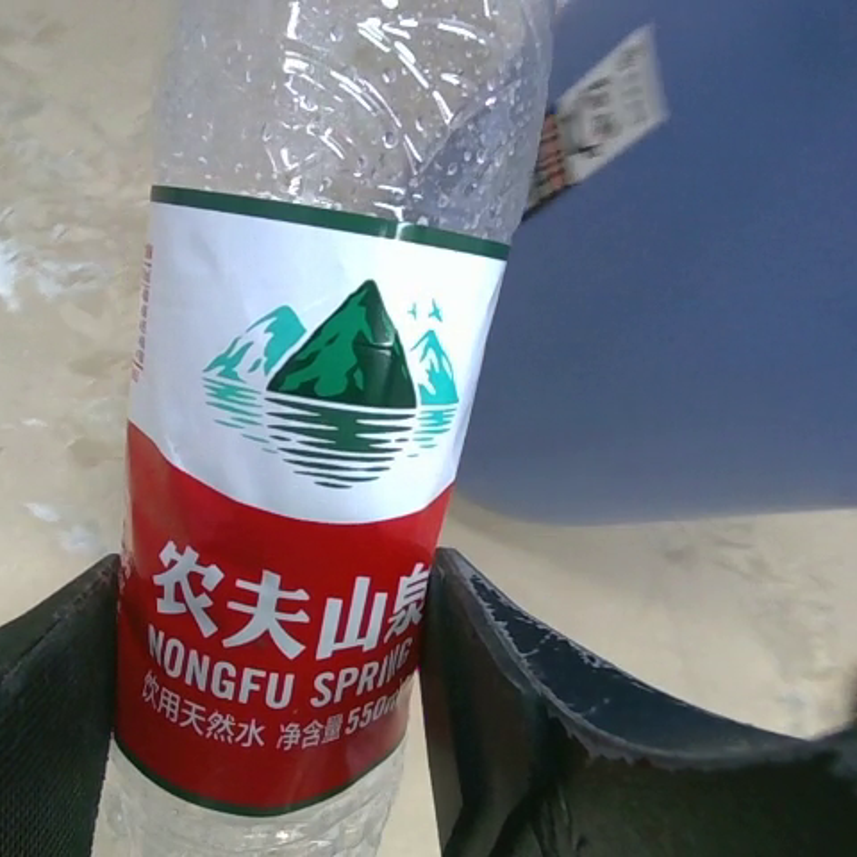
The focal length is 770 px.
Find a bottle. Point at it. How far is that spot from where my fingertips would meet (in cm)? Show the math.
Where the fingertips would meet: at (284, 561), depth ≈ 14.8 cm
Bottle: at (354, 108), depth ≈ 9.3 cm
Forward = object depth − fingertip depth = 9.3 − 14.8 = -5.5 cm
Right of the fingertips ≈ 1.1 cm
Down from the fingertips ≈ -6.4 cm
Distance = √(forward² + right² + down²) = √((-5.5)² + 1.1² + (-6.4)²) = 8.5 cm
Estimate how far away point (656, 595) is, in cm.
46.0
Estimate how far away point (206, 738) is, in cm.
11.5
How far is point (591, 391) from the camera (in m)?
0.254
